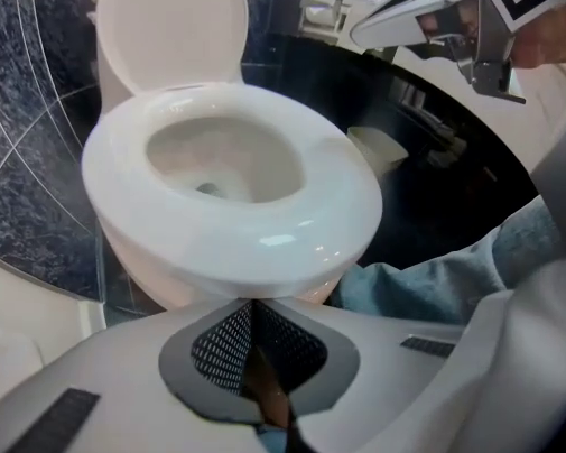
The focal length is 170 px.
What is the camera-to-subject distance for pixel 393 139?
0.64m

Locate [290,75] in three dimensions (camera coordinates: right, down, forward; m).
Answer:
(0.069, -0.739, 0.656)

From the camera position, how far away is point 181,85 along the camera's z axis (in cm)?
27.1

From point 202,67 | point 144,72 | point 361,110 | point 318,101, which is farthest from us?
point 318,101

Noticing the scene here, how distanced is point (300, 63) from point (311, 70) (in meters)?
0.06

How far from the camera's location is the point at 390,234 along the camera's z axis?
2.177 ft

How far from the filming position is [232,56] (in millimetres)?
292

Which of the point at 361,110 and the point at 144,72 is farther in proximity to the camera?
the point at 361,110

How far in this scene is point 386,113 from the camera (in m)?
0.60

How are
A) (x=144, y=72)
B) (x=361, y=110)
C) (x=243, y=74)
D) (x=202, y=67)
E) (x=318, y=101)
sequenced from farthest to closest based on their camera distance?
(x=318, y=101) → (x=361, y=110) → (x=243, y=74) → (x=202, y=67) → (x=144, y=72)

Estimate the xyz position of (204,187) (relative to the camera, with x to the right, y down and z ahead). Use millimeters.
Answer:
(-208, -102, 411)

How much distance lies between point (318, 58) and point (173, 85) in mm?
717

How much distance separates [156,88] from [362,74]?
2.649 feet

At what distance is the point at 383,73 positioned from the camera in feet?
1.66

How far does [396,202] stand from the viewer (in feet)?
2.17

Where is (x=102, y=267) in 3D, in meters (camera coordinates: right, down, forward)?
(-0.578, 0.158, 0.367)

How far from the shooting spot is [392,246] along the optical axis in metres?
0.65

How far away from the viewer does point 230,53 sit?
0.927ft

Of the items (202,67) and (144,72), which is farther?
(202,67)

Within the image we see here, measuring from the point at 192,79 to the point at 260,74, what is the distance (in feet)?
1.51

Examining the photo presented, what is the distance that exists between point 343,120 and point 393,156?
30.7 cm

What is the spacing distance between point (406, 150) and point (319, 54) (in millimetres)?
586
